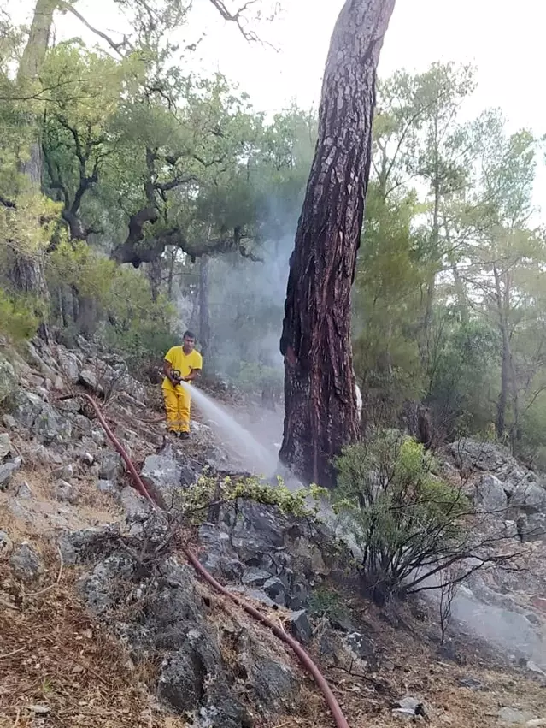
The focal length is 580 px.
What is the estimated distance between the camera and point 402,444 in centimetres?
450

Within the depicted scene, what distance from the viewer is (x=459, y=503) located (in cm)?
399

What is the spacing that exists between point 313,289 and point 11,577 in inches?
161

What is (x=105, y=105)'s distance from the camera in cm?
534

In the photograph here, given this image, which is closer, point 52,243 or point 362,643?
point 362,643

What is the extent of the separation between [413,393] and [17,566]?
840 centimetres

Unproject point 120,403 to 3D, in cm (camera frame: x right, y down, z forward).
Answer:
(-191, 49, 732)

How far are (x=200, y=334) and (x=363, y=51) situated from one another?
13.7m

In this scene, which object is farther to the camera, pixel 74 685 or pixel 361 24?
pixel 361 24

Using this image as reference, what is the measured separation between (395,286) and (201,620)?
839 cm

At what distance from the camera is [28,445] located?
435 centimetres

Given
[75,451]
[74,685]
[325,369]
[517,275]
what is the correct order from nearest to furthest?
[74,685]
[75,451]
[325,369]
[517,275]

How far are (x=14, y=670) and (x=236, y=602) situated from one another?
1331 mm

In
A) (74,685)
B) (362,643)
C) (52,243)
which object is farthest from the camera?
(52,243)

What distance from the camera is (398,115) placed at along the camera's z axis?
13859 millimetres

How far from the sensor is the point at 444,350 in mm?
13688

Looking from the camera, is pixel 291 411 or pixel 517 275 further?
pixel 517 275

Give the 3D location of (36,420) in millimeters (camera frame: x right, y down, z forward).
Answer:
(-1938, 462, 4785)

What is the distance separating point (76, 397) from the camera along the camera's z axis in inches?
233

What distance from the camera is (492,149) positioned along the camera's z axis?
15227 mm

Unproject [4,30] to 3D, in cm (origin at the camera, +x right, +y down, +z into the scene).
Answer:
(-225, -280, 491)

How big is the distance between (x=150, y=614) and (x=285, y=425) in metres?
3.81

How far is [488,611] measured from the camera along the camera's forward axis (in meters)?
4.76
